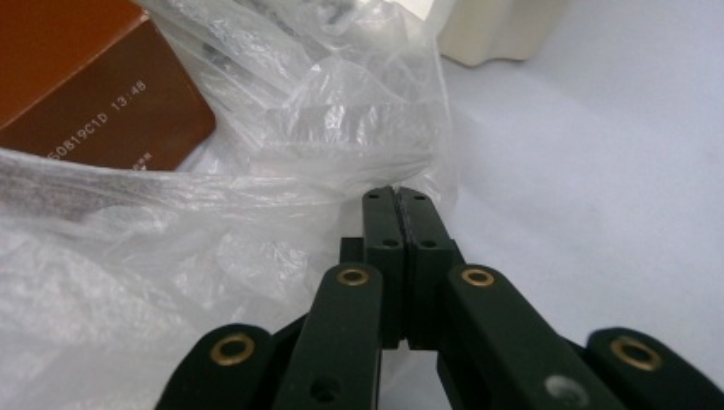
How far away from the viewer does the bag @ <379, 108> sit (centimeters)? 11.8 cm
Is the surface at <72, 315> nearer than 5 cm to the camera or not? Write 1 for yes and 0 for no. 0
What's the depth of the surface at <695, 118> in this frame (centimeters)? 13.7 cm
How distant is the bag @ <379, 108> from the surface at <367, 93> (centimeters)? 0.7 cm
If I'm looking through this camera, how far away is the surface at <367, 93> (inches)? 4.7 in
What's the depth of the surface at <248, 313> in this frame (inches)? 3.7 in
